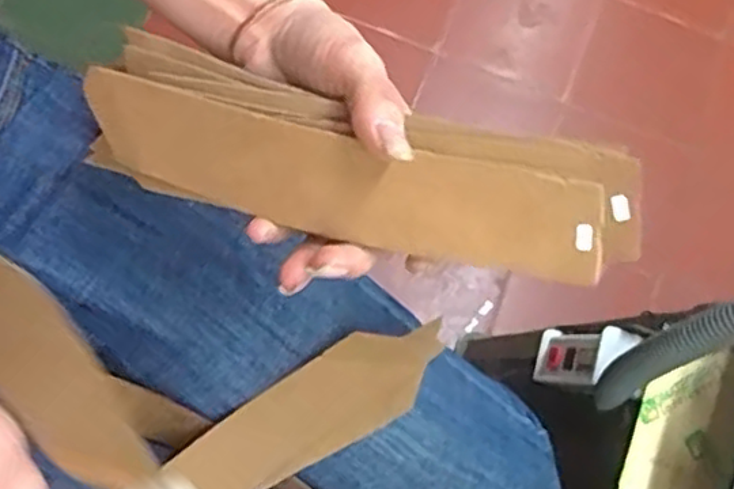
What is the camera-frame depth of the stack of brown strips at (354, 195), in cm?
32.5
